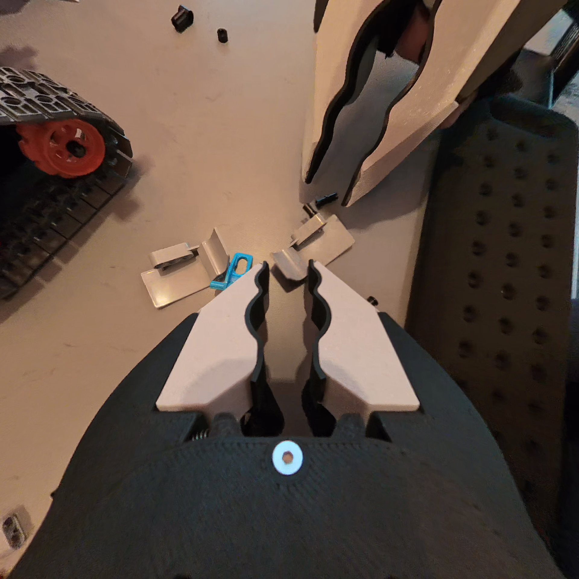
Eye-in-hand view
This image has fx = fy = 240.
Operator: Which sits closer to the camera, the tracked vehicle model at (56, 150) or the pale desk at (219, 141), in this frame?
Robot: The tracked vehicle model
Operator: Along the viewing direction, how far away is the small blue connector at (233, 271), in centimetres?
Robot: About 15.0 cm
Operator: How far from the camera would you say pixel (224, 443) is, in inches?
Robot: About 2.0 in
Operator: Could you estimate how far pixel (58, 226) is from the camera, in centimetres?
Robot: About 14.5 cm
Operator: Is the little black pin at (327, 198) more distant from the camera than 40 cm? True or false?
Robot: False
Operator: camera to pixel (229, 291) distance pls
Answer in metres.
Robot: About 0.106 m
